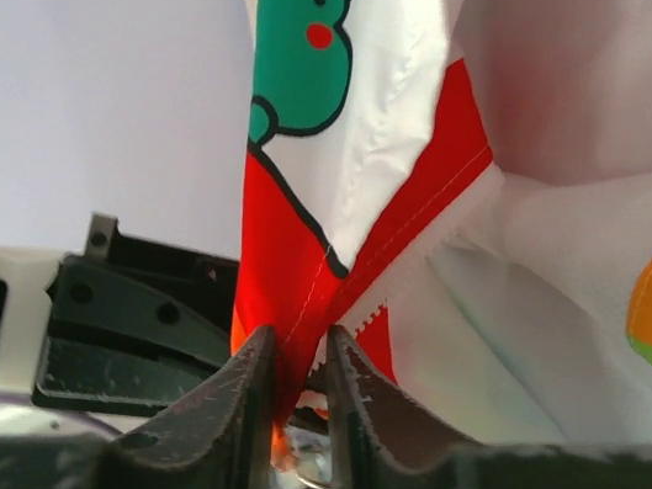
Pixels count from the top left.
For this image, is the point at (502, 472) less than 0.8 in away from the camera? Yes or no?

no

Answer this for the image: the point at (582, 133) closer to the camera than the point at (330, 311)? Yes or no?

no

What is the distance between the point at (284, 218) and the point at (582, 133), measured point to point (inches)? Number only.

3.8

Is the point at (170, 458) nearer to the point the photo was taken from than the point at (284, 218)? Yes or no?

yes

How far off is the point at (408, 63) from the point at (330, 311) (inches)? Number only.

2.5

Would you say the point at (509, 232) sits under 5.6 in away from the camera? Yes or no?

no

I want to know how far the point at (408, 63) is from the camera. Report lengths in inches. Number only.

5.0

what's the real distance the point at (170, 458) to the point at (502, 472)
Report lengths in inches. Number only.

1.7

